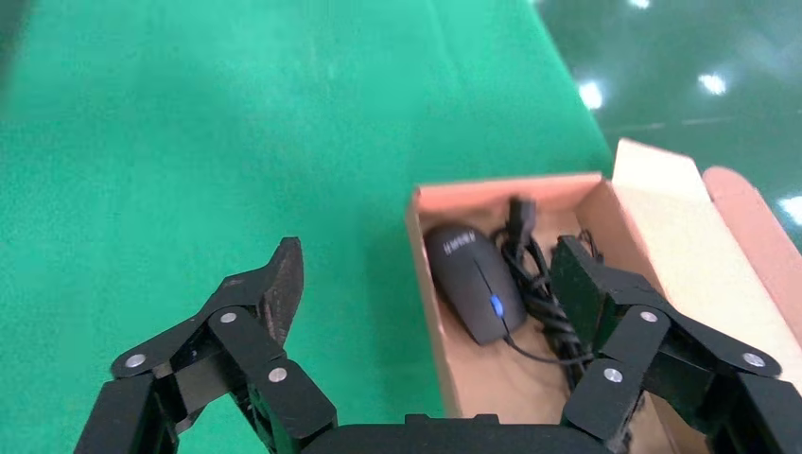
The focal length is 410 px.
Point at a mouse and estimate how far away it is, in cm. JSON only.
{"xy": [472, 276], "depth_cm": 30.9}
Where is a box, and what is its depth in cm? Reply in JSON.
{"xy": [650, 217], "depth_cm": 37.9}
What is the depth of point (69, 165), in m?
0.34
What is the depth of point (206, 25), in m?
0.44
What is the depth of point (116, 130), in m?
0.36
